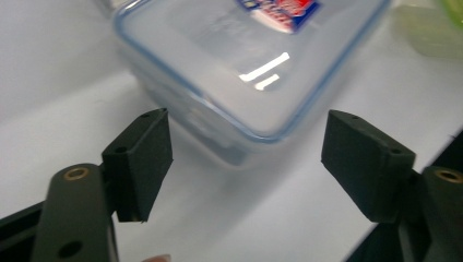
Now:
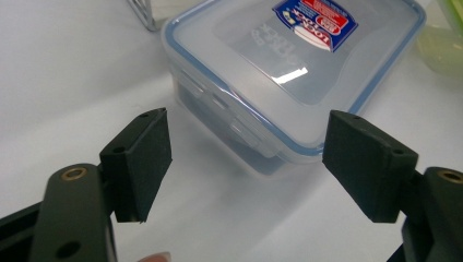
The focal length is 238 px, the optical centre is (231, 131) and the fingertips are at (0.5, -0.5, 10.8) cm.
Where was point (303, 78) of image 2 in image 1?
[262, 64]
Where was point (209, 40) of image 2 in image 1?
[161, 30]
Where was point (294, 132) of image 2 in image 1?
[250, 121]
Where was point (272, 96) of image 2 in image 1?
[227, 85]
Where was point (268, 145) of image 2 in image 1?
[223, 136]
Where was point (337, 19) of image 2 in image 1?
[301, 0]
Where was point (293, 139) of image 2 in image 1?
[249, 128]
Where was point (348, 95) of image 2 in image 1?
[311, 76]
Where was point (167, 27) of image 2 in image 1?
[116, 19]
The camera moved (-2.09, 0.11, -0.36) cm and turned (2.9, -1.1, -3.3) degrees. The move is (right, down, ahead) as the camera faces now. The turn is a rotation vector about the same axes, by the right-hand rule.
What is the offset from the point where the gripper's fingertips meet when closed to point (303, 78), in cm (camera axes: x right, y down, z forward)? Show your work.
In image 1: (262, 64)
Lens distortion: small
Corrected for the turn = (262, 64) rotated by (-2.9, 1.1, 3.3) degrees = (270, 79)
Disparity in x = 270 - 303 = -33 px
Pixels from centre = 270 - 231 = 39 px
Depth = (focal length * move right - pixels from centre * move ahead) / disparity = (238 * (-2.09) - 39 * (-0.36)) / (-33) = (-497.42 - (-14.04)) / (-33) = -483.38 / (-33) = 14.6 cm
Right of the camera = (x - centre x) * depth / focal length = (303 - 231) * 14.6 / 238 = 4.4 cm
Down from the camera = (y - centre y) * depth / focal length = (78 - 131) * 14.6 / 238 = -3.3 cm
From the fingertips = (right, down, depth) - fingertips = (4.4, -3.3, 14.6) - (0.5, -0.5, 10.8) = (3.9, -2.8, 3.8) cm
Between the fingers? no
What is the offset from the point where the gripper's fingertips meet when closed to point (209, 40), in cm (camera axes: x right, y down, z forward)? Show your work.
In image 1: (161, 30)
Lens distortion: small
Corrected for the turn = (161, 30) rotated by (-2.9, 1.1, 3.3) degrees = (173, 41)
Disparity in x = 173 - 209 = -36 px
Pixels from centre = 173 - 231 = -58 px
Depth = (focal length * move right - pixels from centre * move ahead) / disparity = (238 * (-2.09) - (-58) * (-0.36)) / (-36) = (-497.42 - 20.88) / (-36) = -518.3 / (-36) = 14.4 cm
Right of the camera = (x - centre x) * depth / focal length = (209 - 231) * 14.4 / 238 = -1.3 cm
Down from the camera = (y - centre y) * depth / focal length = (40 - 131) * 14.4 / 238 = -5.5 cm
From the fingertips = (right, down, depth) - fingertips = (-1.3, -5.5, 14.4) - (0.5, -0.5, 10.8) = (-1.8, -5.0, 3.6) cm
Between the fingers? no
